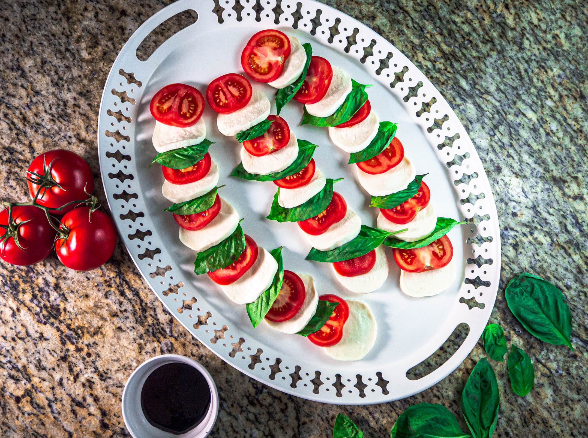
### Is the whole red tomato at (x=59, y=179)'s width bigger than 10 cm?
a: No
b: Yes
a

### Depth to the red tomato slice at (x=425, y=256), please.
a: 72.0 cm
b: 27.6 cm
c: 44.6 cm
c

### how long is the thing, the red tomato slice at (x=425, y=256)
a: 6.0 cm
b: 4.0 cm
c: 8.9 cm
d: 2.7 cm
a

